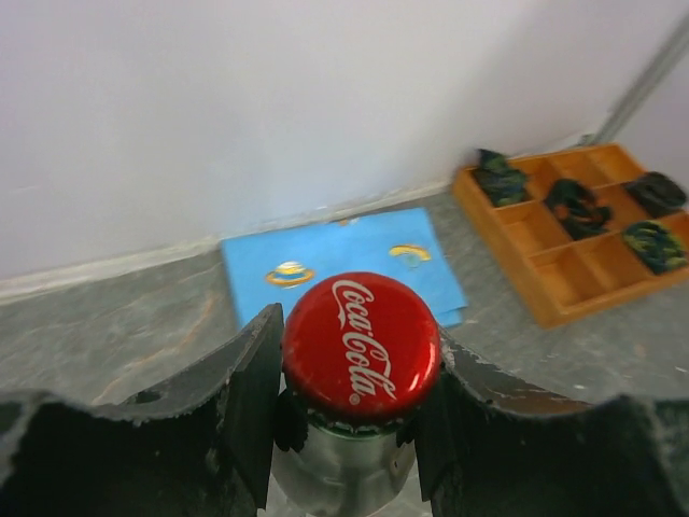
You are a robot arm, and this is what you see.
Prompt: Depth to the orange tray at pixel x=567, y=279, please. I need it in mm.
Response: about 596 mm

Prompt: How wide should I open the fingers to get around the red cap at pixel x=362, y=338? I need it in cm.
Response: about 3.4 cm

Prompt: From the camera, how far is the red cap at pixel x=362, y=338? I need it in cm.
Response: about 9.2 cm

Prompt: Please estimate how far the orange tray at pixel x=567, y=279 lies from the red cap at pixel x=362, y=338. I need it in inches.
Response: about 23.2 in

